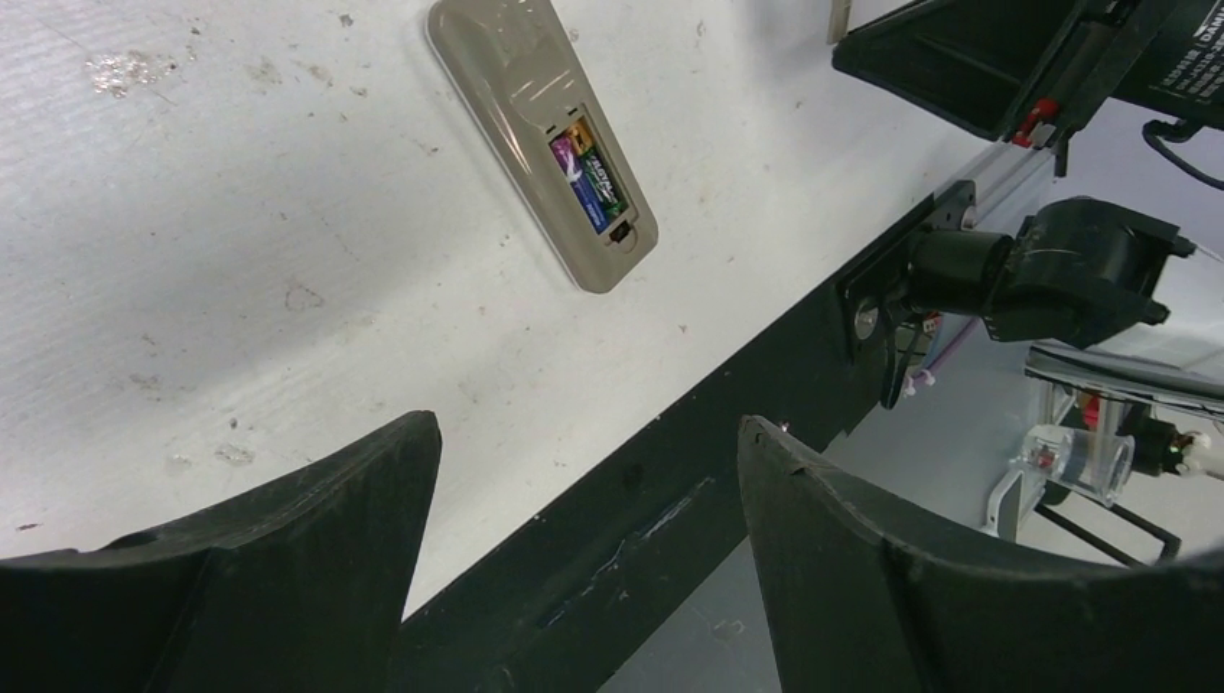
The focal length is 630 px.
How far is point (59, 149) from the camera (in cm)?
17.2
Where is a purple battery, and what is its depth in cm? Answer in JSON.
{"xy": [563, 150], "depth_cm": 25.0}
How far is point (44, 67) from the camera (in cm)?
16.6
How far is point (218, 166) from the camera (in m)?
0.195
